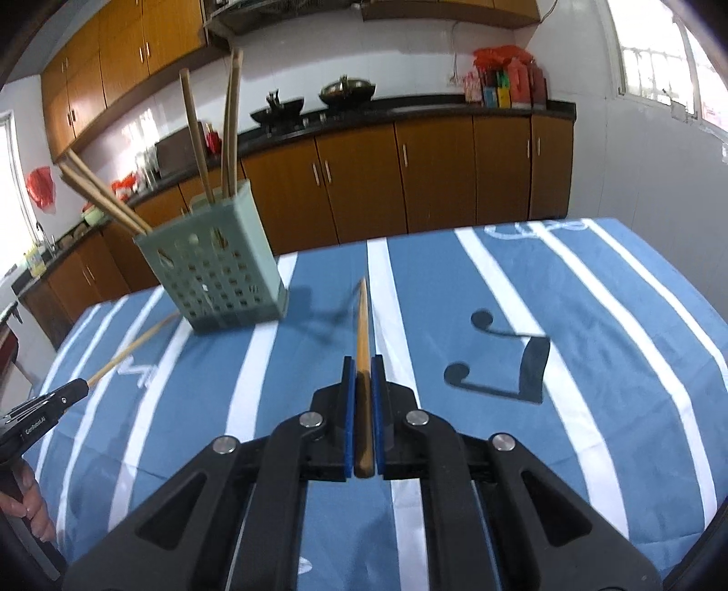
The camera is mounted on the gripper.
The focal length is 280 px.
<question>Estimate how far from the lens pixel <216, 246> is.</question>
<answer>roughly 23.3 centimetres</answer>
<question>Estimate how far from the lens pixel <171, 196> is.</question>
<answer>roughly 117.1 centimetres</answer>
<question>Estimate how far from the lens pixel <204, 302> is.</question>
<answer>roughly 27.4 centimetres</answer>
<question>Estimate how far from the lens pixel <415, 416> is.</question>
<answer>roughly 7.0 centimetres</answer>
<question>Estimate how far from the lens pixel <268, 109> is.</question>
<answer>roughly 113.0 centimetres</answer>
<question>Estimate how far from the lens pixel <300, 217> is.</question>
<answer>roughly 137.3 centimetres</answer>
